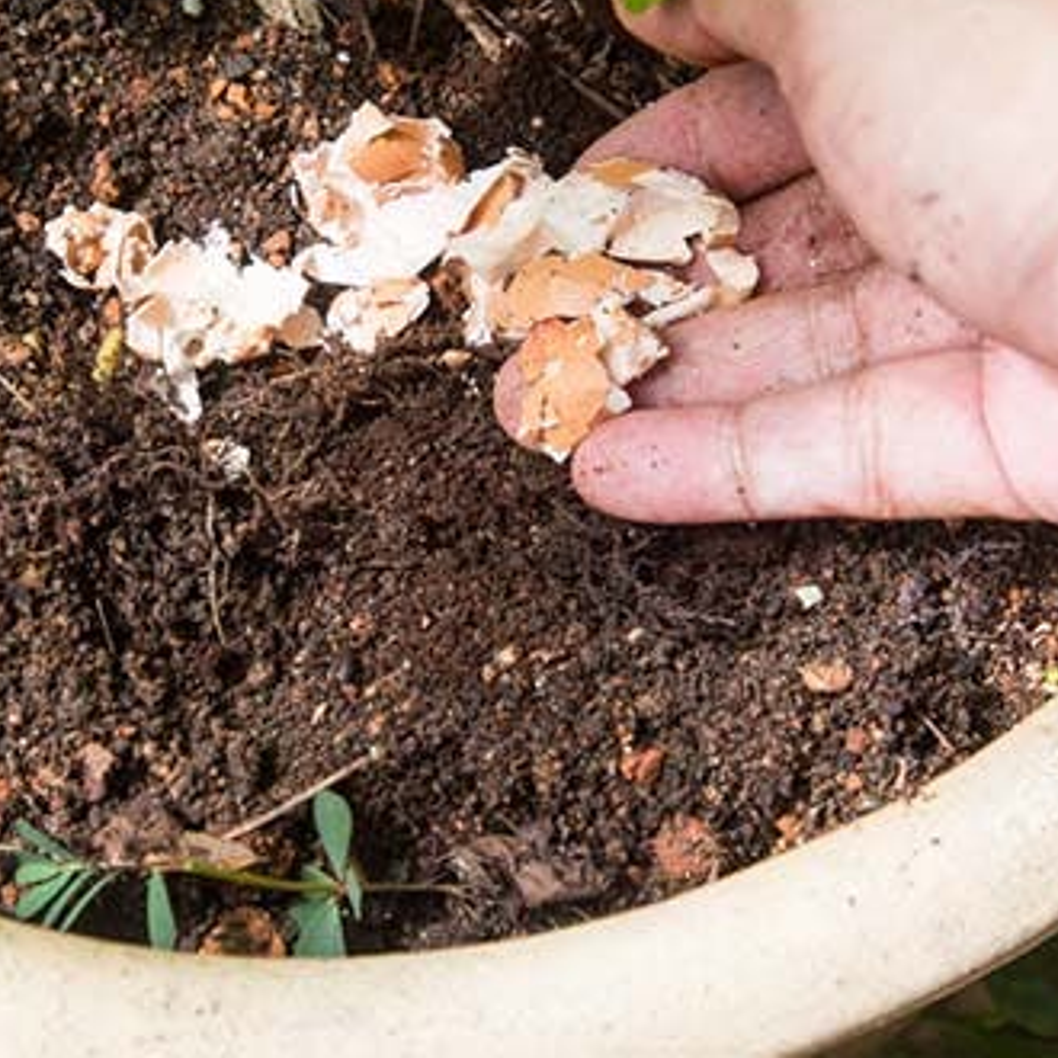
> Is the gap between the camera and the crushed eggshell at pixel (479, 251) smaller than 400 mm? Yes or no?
no
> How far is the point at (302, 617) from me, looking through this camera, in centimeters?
54.7
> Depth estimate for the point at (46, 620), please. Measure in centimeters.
53.7
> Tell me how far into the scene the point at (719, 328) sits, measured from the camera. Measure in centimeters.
56.7
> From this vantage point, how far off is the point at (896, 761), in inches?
20.9
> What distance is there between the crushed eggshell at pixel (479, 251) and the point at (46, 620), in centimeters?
9.2
